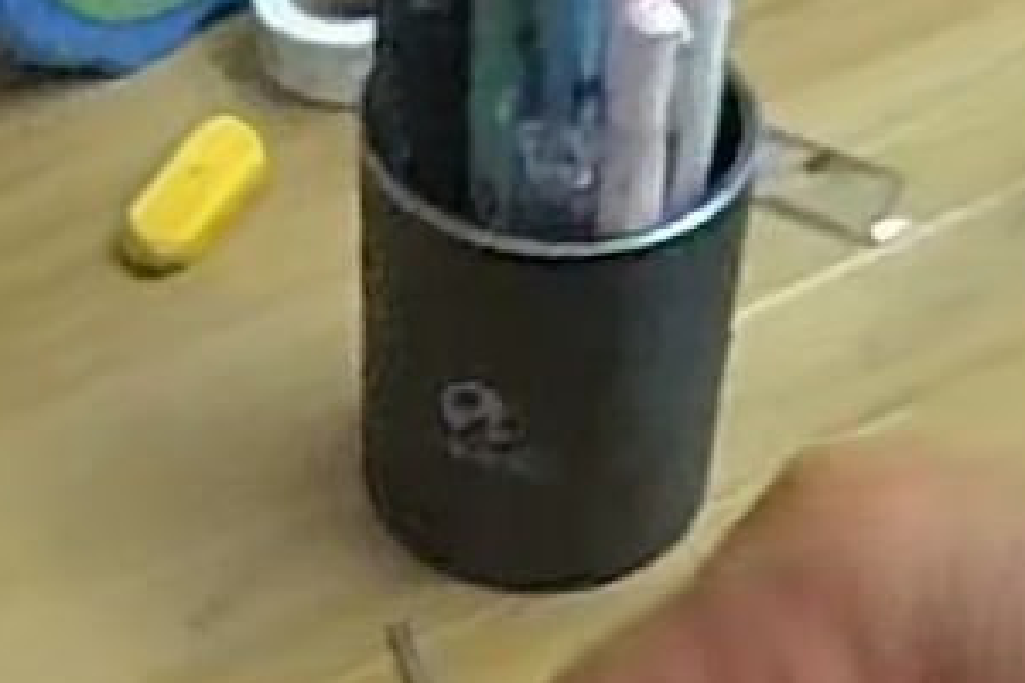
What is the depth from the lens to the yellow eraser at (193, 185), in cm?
59.2
